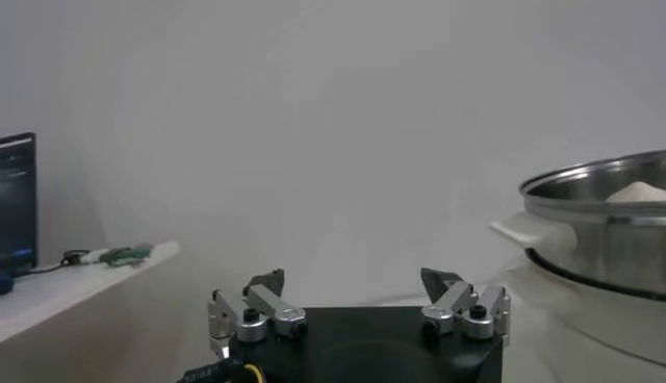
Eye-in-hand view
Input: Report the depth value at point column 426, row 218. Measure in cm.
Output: 67.3 centimetres
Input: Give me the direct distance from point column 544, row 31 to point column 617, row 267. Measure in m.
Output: 0.509 metres
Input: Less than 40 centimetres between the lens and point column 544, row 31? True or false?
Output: false
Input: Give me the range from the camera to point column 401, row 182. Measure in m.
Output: 0.667 metres
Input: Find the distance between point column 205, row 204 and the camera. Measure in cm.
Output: 71.6 centimetres
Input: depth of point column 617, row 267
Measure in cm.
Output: 27.3 centimetres
